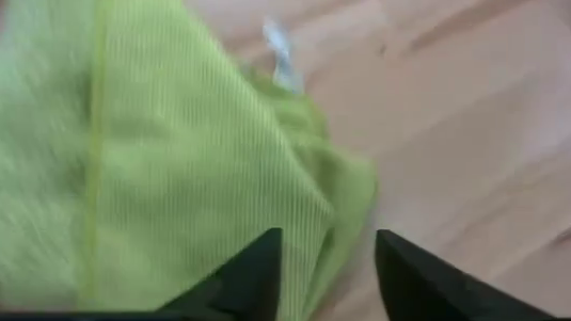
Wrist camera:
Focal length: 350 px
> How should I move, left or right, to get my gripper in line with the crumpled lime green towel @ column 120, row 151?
Left.
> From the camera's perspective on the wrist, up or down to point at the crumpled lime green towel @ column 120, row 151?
Up.
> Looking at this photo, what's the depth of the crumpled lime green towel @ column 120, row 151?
0.145 metres.
